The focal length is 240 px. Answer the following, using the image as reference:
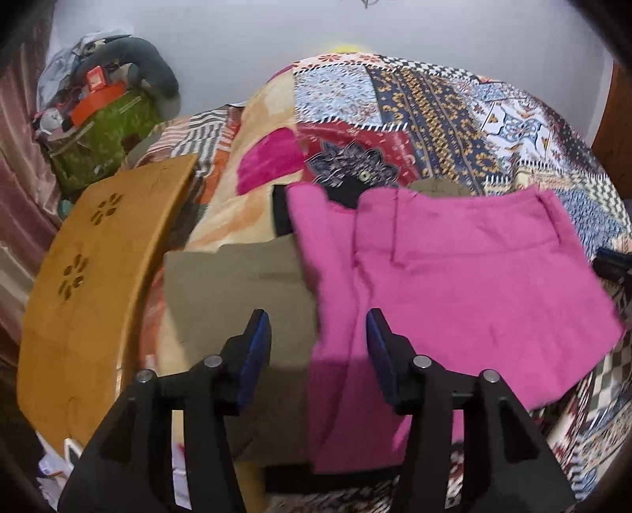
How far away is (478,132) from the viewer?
0.28 m

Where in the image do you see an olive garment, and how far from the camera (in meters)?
(233, 292), 0.131 meters

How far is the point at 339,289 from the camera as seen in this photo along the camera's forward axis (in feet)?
0.37

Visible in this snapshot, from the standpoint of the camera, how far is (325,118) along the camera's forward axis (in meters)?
0.26

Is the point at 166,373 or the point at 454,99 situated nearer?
the point at 166,373

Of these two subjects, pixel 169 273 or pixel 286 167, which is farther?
pixel 286 167

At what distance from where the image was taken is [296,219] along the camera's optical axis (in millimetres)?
139

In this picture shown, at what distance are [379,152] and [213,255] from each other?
8.05 inches

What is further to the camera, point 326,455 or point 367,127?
point 367,127

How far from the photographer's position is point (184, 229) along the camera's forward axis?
302mm

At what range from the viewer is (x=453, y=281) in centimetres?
11.4

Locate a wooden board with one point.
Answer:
(95, 284)

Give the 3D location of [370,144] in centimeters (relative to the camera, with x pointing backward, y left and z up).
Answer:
(-25.1, -6.1, 12.5)

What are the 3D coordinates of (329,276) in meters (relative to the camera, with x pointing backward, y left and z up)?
(-0.116, -0.006, -0.011)

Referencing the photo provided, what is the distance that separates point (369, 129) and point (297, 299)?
23.1 cm

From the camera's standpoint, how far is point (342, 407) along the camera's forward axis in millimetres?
92

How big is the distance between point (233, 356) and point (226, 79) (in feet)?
4.16

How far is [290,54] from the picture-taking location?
822mm

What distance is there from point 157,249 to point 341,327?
0.24 metres
